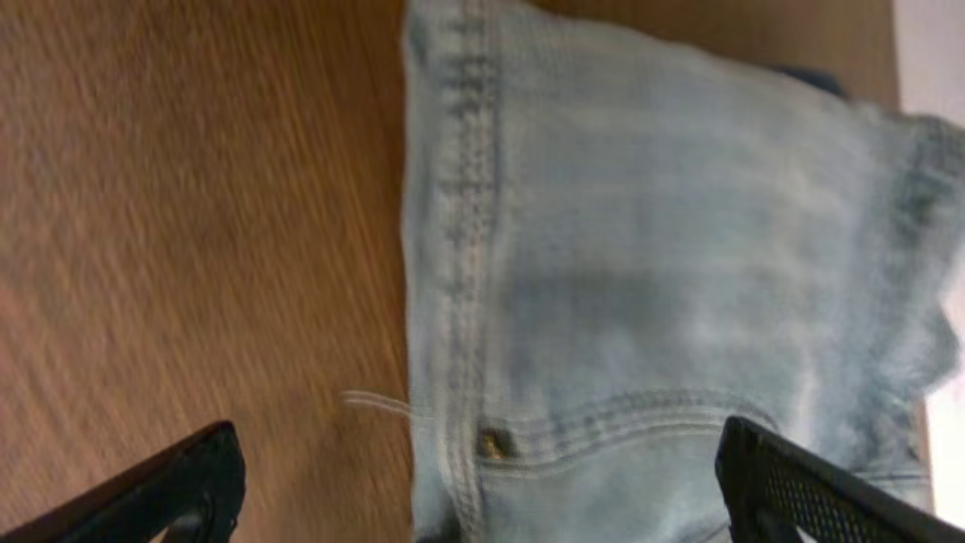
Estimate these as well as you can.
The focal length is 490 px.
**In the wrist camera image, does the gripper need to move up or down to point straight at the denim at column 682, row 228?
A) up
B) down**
A)

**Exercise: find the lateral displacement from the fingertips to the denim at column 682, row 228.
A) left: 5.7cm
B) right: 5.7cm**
B)

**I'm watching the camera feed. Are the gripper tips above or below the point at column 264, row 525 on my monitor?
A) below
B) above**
B)

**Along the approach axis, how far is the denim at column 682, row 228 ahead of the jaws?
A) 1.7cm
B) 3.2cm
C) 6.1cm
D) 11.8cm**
C)

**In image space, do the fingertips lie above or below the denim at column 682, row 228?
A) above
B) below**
B)

